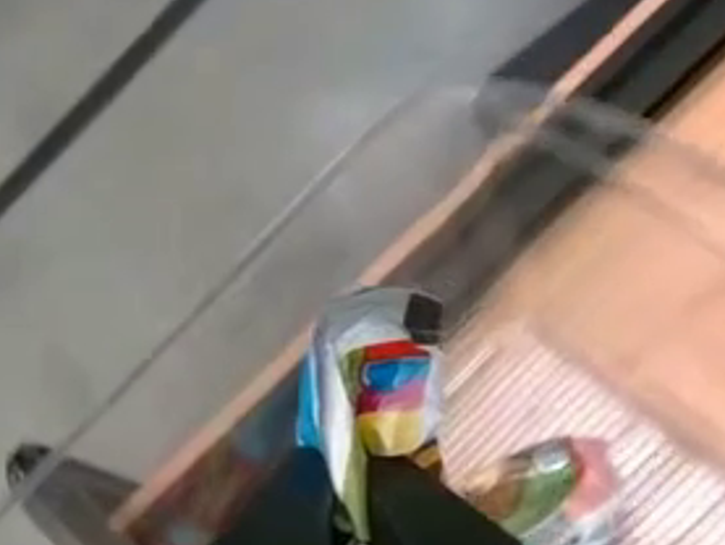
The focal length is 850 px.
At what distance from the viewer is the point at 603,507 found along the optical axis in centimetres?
22.6

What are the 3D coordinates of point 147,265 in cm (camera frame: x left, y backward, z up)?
(36.8, -141.9, 1.1)

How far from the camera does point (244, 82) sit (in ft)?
5.079

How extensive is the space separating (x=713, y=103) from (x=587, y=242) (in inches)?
2.33

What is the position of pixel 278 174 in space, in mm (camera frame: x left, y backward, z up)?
(144, -1423, 161)

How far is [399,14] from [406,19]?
2.1 centimetres

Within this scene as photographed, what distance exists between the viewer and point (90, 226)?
1507 millimetres

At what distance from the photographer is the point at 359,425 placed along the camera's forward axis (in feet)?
0.329

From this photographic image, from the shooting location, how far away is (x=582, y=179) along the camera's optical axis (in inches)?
10.63

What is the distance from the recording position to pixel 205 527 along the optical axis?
259 mm

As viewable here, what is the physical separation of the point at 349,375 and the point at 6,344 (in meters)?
1.486

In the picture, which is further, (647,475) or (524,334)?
(524,334)

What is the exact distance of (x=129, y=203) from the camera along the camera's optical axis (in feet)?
4.931

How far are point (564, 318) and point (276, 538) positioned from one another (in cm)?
20.1

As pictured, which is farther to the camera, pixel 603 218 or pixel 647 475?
pixel 603 218

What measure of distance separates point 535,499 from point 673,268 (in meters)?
0.088

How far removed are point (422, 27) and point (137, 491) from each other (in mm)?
1310

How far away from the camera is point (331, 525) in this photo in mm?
83

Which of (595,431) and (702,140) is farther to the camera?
(702,140)

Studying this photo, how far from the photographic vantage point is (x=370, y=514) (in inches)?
3.50

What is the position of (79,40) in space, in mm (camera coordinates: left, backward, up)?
(596, -1758, 486)
